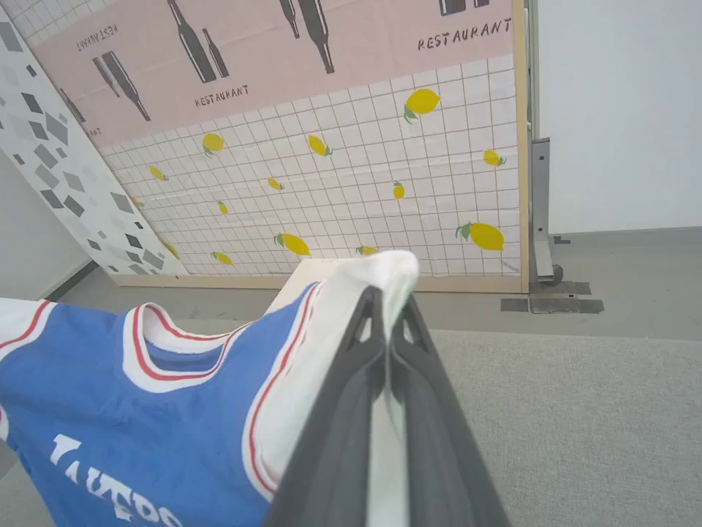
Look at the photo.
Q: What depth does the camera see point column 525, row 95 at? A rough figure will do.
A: Maybe 67 centimetres.
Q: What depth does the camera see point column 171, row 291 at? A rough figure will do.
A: Maybe 160 centimetres.
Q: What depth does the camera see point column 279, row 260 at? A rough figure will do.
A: Maybe 125 centimetres.
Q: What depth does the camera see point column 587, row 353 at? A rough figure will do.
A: Maybe 42 centimetres.
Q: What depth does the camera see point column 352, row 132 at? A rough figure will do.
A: Maybe 86 centimetres.
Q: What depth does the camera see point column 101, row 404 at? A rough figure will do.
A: Maybe 26 centimetres.
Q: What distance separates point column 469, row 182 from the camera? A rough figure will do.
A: It's about 83 centimetres away.
